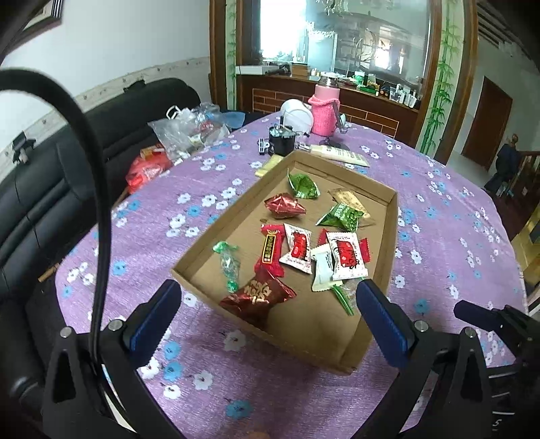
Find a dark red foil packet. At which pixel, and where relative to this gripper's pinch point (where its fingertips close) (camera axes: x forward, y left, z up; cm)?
[259,297], offset (5.2, 0.8, -3.4)

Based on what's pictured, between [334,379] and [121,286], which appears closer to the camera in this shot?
[334,379]

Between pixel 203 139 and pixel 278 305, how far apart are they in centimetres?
104.3

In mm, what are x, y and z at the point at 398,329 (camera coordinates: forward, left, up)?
(62, -52, -42)

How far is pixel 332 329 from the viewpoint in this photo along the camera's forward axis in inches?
7.44

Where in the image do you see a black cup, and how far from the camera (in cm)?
[282, 139], 39.8 cm

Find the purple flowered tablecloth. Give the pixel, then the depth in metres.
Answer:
[439, 237], 0.288 metres

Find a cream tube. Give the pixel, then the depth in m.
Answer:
(336,155), 0.424 m

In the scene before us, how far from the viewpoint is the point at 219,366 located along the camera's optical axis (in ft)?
0.52

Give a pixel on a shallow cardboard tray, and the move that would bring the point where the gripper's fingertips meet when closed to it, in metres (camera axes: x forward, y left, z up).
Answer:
(317,324), offset (0.063, -0.051, -0.070)

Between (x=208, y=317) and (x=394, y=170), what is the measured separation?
0.50m

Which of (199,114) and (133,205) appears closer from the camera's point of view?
(133,205)

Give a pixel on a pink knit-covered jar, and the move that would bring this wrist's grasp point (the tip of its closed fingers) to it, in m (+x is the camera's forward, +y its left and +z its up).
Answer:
(324, 112), offset (0.346, -0.148, 0.323)

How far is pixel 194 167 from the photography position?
0.38 meters

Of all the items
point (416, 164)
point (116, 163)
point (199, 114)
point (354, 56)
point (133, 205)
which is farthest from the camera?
point (354, 56)

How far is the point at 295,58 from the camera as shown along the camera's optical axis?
2.45 metres

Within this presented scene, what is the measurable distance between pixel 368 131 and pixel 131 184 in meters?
0.98

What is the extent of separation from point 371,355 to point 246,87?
1.53m

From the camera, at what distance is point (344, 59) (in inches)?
78.38

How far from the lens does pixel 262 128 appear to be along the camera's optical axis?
53.2 centimetres

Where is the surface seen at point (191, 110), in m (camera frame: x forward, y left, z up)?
(1.030, 0.443, 0.653)

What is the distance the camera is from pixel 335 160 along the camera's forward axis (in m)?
0.43

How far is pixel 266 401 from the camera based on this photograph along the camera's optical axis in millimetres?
137
